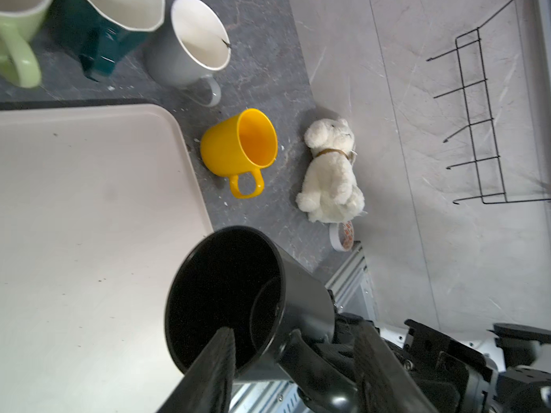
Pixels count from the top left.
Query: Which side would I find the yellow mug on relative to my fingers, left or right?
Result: That's left.
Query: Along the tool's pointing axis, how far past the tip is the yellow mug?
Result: 290 mm more.
